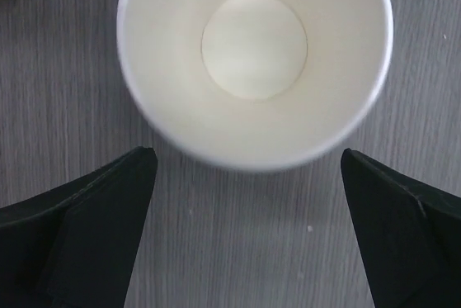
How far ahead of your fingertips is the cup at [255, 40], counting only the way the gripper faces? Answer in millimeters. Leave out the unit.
74
